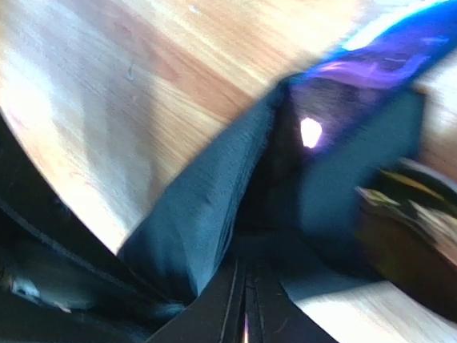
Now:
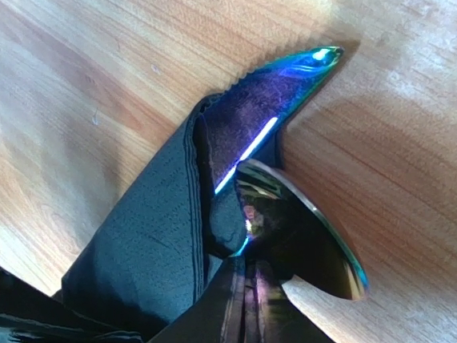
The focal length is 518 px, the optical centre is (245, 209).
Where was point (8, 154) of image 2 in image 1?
[42, 122]
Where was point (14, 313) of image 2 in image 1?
moved
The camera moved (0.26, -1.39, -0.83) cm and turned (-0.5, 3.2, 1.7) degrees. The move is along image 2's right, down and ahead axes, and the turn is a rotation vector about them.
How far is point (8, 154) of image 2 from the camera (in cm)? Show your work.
In image 1: (42, 122)
Lens distortion: small
With the camera's turn undone = (42, 122) rotated by (0.5, -3.2, -1.7) degrees = (5, 122)
Shift in y = 122 − 154 = -32 px
Pixels from centre = 122 − 209 = -87 px
Depth = (focal length × move down − pixels from centre × move ahead) ÷ shift = (518 × (-1.39) − (-87) × (-0.83)) ÷ (-32) = (-720.02 − 72.21) ÷ (-32) = -792.23 ÷ (-32) = 24.8 cm
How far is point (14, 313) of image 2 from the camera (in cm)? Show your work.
In image 1: it moved, so can't triangulate
Estimated depth ≈ 17.5 cm
